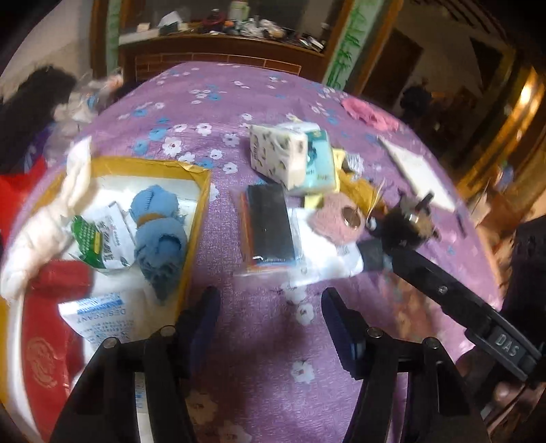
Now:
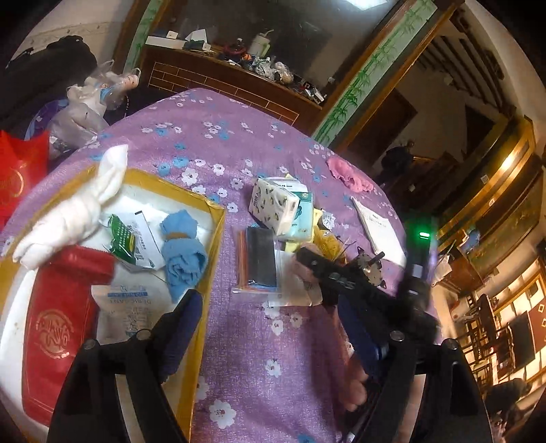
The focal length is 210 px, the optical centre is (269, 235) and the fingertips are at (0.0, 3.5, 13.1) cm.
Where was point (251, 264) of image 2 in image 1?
[257, 235]
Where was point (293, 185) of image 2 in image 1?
[301, 127]
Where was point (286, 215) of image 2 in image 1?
[293, 160]
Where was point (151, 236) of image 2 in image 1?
[125, 228]
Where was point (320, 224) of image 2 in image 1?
[346, 168]
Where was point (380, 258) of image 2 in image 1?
[428, 200]
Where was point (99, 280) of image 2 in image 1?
[76, 295]
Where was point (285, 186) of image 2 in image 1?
[291, 128]
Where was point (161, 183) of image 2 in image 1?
[129, 162]
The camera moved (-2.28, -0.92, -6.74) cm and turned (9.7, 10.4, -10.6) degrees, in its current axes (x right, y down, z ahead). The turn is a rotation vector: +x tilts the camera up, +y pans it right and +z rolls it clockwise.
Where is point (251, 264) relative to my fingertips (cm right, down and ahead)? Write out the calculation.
Same point in image 1: (257, 235)
Lens distortion: small
Corrected for the turn = (257, 235) rotated by (-9.7, -10.4, 10.6) degrees = (214, 265)
Shift in x = 214 - 251 = -37 px
Pixels from centre = 214 - 269 = -55 px
Depth = (focal length × move right - pixels from centre × move ahead) / shift = (210 × (-2.28) - (-55) × (-6.74)) / (-37) = (-478.8 - 370.7) / (-37) = -849.5 / (-37) = 23.0 cm
Right of the camera = (x - centre x) × depth / focal length = (251 - 269) × 23.0 / 210 = -2.0 cm
Down from the camera = (y - centre y) × depth / focal length = (264 - 235) × 23.0 / 210 = 3.2 cm
Offset = (right, down, depth) - fingertips = (-2.0, 3.2, 23.0) - (0.0, 3.5, 13.1) = (-2.0, -0.3, 9.9) cm
Between the fingers? no
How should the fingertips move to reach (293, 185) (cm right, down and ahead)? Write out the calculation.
Same point in image 1: (301, 127)
Lens distortion: too large to triangulate
Depth by eye ≈ 33.2 cm
Right of the camera = (x - centre x) × depth / focal length = (293 - 269) × 33.2 / 210 = 3.8 cm
Down from the camera = (y - centre y) × depth / focal length = (185 - 235) × 33.2 / 210 = -7.9 cm
Offset = (right, down, depth) - fingertips = (3.8, -7.9, 33.2) - (0.0, 3.5, 13.1) = (3.8, -11.4, 20.1) cm
Between the fingers? no
